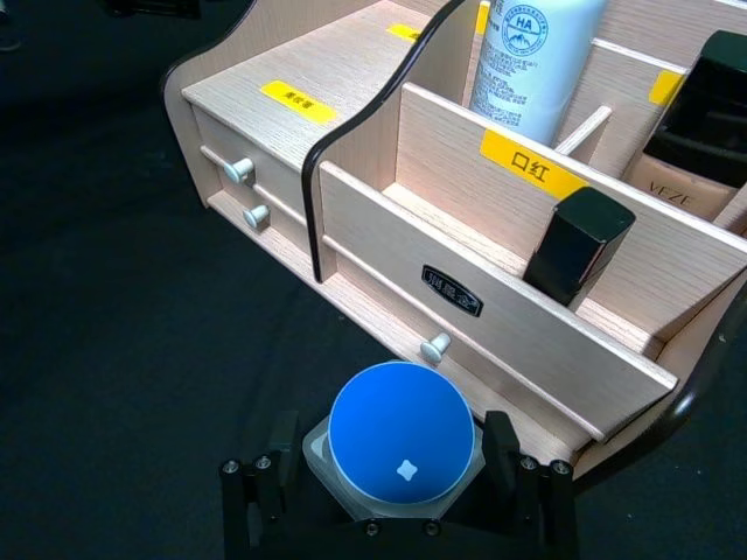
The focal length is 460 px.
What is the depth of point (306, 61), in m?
0.273
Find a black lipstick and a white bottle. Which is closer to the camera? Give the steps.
Black lipstick: pixel (574, 244), depth ≈ 14.6 cm
White bottle: pixel (531, 64), depth ≈ 18.3 cm
Comparison: 14.6 < 18.3
Answer: black lipstick
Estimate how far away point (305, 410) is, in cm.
22.9
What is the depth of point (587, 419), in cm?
17.9
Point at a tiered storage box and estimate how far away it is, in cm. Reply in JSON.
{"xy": [386, 251], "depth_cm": 20.8}
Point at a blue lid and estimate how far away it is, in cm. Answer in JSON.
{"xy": [400, 433], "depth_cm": 16.7}
